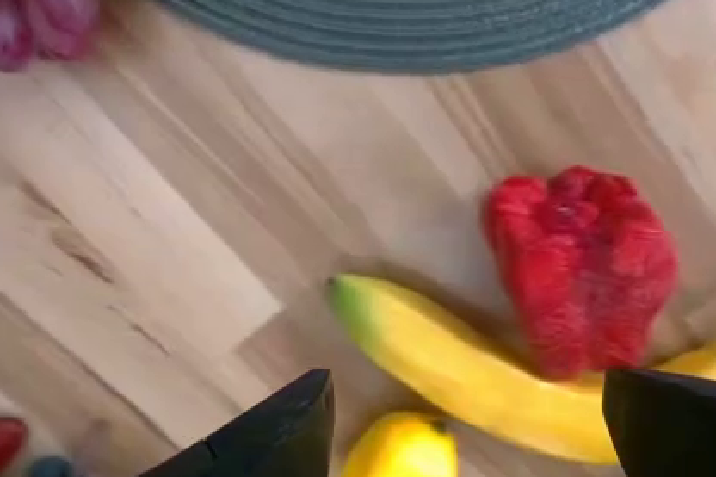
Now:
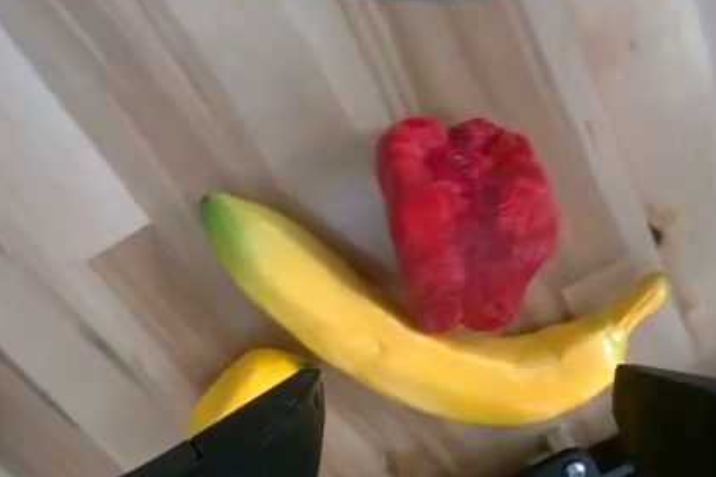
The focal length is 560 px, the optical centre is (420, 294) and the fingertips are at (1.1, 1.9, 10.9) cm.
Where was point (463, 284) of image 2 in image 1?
[586, 330]
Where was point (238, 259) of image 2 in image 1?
[366, 333]
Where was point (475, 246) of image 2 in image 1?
[593, 292]
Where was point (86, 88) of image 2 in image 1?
[223, 205]
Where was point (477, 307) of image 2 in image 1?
[602, 350]
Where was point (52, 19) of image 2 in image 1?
[192, 151]
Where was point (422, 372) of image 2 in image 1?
[552, 419]
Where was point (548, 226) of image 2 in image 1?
[665, 264]
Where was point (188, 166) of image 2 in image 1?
[313, 254]
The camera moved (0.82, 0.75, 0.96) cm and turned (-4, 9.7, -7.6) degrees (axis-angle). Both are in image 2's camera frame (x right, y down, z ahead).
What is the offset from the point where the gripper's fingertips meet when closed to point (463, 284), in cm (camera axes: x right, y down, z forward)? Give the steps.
Match in image 1: (586, 330)
Lens distortion: small
Corrected for the turn = (586, 330) rotated by (4, -9.7, 7.6) degrees = (483, 305)
Shift in y = 305 − 284 = 21 px
Pixels from centre = 305 − 294 = 11 px
Depth = (focal length × move down − pixels from centre × move ahead) ÷ shift = (560 × 0.75 − 11 × 0.96) ÷ 21 = (420 − 10.56) ÷ 21 = 409.44 ÷ 21 = 19.5 cm
Right of the camera = (x − centre x) × depth ÷ focal length = (463 − 420) × 19.5 ÷ 560 = 1.5 cm
Down from the camera = (y − centre y) × depth ÷ focal length = (284 − 294) × 19.5 ÷ 560 = -0.3 cm
Offset = (right, down, depth) − fingertips = (1.5, -0.3, 19.5) − (1.1, 1.9, 10.9) = (0.4, -2.2, 8.6) cm
Between the fingers? no
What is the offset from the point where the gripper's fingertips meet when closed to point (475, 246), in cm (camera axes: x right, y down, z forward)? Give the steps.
Match in image 1: (593, 292)
Lens distortion: small
Corrected for the turn = (593, 292) rotated by (4, -9.7, 7.6) degrees = (495, 270)
Shift in y = 270 − 246 = 24 px
Pixels from centre = 270 − 294 = -24 px
Depth = (focal length × move down − pixels from centre × move ahead) ÷ shift = (560 × 0.75 − (-24) × 0.96) ÷ 24 = (420 − (-23.04)) ÷ 24 = 443.04 ÷ 24 = 18.5 cm
Right of the camera = (x − centre x) × depth ÷ focal length = (475 − 420) × 18.5 ÷ 560 = 1.8 cm
Down from the camera = (y − centre y) × depth ÷ focal length = (246 − 294) × 18.5 ÷ 560 = -1.6 cm
Offset = (right, down, depth) − fingertips = (1.8, -1.6, 18.5) − (1.1, 1.9, 10.9) = (0.7, -3.5, 7.6) cm
Between the fingers? no
